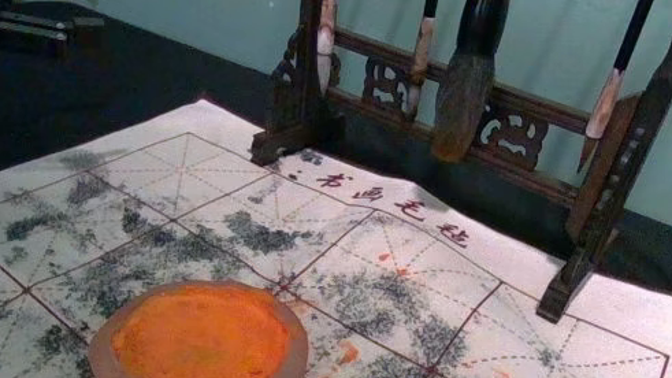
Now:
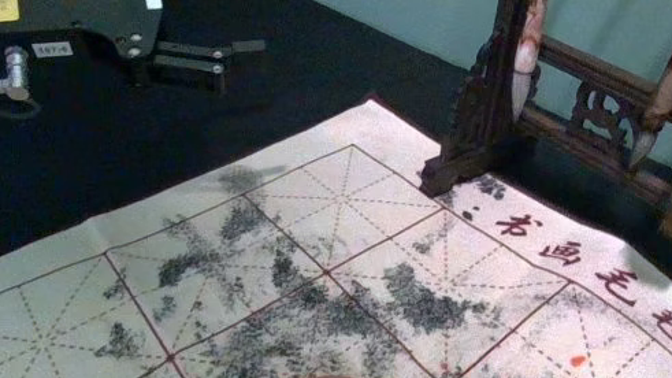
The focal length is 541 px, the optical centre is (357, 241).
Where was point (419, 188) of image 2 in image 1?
[250, 160]
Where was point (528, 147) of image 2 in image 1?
[340, 128]
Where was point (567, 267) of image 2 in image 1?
[373, 202]
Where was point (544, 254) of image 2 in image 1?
[355, 196]
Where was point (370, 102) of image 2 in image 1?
[201, 100]
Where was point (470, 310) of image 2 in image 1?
[299, 237]
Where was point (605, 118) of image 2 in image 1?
[387, 85]
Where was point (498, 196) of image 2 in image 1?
[317, 163]
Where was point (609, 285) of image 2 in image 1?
[404, 209]
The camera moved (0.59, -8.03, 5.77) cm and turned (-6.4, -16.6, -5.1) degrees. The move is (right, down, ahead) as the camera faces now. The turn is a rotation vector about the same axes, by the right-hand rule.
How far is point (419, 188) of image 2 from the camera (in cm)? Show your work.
Match in image 1: (250, 160)
Lens distortion: small
With the camera's turn undone = (250, 160) rotated by (6.4, 16.6, 5.1) degrees = (418, 96)
Shift in y = 96 - 188 = -92 px
Pixels from centre = 96 - 241 = -145 px
Depth = (focal length × move down - pixels from centre × move ahead) / shift = (541 × (-8.03) - (-145) × 5.77) / (-92) = (-4344.23 - (-836.65)) / (-92) = -3507.58 / (-92) = 38.1 cm
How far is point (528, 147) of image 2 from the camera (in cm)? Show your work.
Match in image 1: (340, 128)
Lens distortion: small
With the camera's turn undone = (340, 128) rotated by (6.4, 16.6, 5.1) degrees = (516, 63)
Shift in y = 63 - 147 = -84 px
Pixels from centre = 63 - 241 = -178 px
Depth = (focal length × move down - pixels from centre × move ahead) / shift = (541 × (-8.03) - (-178) × 5.77) / (-84) = (-4344.23 - (-1027.06)) / (-84) = -3317.17 / (-84) = 39.5 cm
